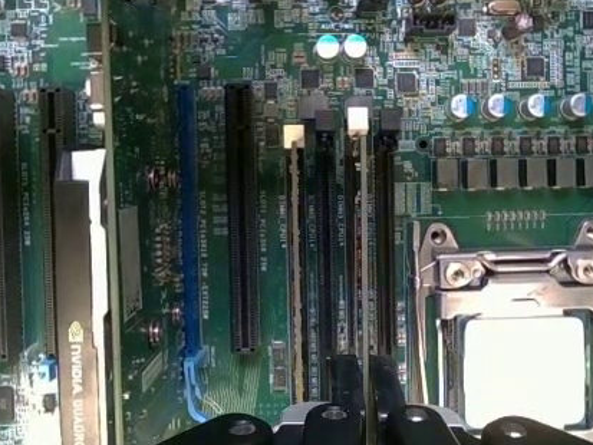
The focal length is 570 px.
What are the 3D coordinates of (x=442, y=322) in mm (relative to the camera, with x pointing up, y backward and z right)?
(-34, -194, 51)

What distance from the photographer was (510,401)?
19.3 cm

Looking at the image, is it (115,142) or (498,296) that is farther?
(498,296)

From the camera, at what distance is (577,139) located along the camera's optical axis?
194 millimetres

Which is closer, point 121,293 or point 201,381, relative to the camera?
point 121,293

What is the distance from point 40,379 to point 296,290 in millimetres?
97

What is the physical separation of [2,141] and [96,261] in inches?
3.49

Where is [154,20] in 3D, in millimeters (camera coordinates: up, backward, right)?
(56, -155, -39)

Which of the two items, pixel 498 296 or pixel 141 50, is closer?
pixel 141 50

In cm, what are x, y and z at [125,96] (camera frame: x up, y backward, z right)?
(3.0, -13.3, -4.0)

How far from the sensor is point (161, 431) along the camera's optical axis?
159mm

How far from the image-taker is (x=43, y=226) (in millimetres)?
194

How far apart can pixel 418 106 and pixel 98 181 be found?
11.4cm

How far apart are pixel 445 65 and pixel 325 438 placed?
13.9cm

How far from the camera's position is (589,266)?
192mm

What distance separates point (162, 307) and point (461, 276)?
99 mm

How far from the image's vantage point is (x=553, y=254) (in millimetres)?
194

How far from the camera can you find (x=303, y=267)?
0.20 metres

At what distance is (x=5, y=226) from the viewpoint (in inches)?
7.45

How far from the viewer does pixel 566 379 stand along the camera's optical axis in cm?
19.3

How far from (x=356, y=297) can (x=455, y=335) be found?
0.119ft
